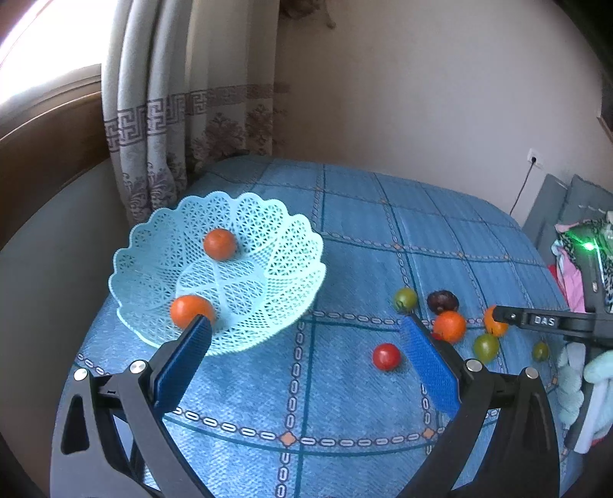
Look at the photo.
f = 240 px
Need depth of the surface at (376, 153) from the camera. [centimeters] Approximately 109.2 cm
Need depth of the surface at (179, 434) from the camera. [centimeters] Approximately 12.8 cm
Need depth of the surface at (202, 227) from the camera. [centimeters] Approximately 28.6 cm
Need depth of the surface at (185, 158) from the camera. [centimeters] Approximately 39.5 cm
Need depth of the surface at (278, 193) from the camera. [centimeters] Approximately 39.9 cm
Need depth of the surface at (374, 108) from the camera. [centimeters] Approximately 94.8 cm
